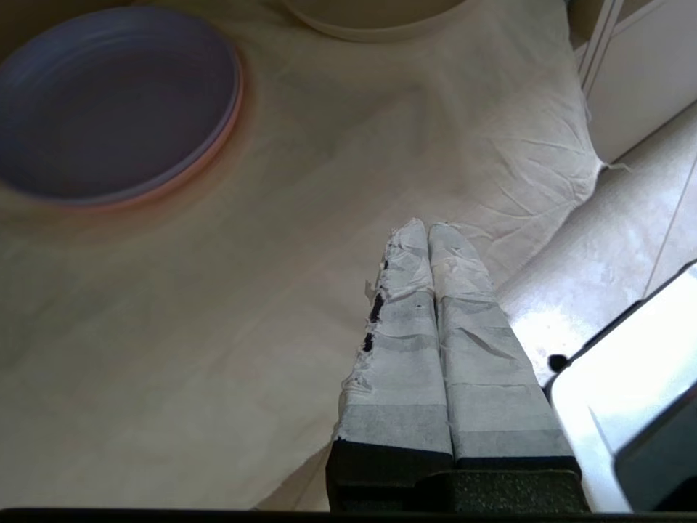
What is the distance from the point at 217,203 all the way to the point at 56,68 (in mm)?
196

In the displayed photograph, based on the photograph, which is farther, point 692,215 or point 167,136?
point 692,215

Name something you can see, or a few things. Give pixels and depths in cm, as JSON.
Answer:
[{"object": "plates", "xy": [116, 107], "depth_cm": 41.1}]

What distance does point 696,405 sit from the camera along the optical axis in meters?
0.43

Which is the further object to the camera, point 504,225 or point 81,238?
point 504,225

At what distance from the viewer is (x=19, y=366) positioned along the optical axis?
0.35 meters

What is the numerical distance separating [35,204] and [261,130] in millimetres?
180

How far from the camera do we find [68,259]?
1.200ft

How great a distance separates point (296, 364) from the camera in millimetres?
393

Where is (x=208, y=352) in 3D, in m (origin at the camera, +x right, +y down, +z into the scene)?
(-0.105, 0.069, 0.367)

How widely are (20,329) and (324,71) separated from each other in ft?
1.00

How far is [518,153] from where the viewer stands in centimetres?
45.0

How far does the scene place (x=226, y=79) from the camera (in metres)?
0.40

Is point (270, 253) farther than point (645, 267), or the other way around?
point (645, 267)

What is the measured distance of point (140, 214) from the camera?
1.196ft

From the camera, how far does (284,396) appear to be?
39.4 centimetres

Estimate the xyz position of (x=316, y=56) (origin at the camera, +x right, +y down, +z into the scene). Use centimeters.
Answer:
(-2.7, -17.6, 41.0)

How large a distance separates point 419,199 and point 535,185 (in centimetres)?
14.0
